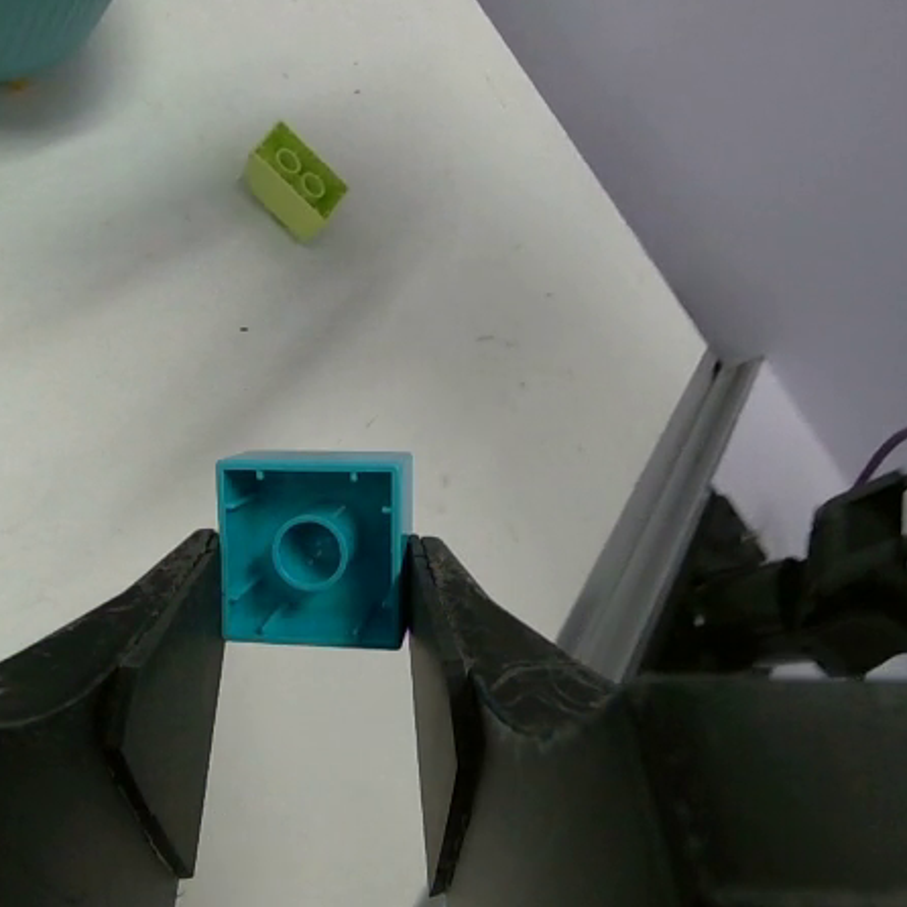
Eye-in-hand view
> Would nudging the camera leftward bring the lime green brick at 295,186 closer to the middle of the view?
Yes
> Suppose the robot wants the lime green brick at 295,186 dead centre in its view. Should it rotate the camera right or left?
Left
